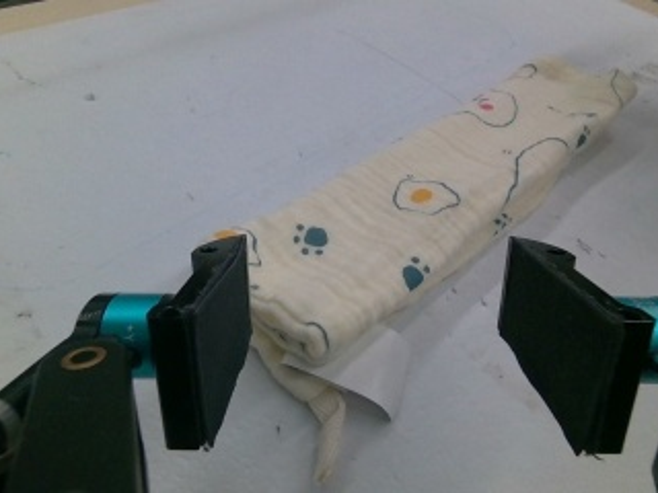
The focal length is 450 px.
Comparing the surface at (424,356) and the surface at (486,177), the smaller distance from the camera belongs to the surface at (424,356).
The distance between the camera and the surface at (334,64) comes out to 31.6 cm.
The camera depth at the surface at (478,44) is 36.8 cm.
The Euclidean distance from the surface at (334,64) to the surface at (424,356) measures 22.3 cm.
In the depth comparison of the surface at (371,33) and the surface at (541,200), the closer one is the surface at (541,200).
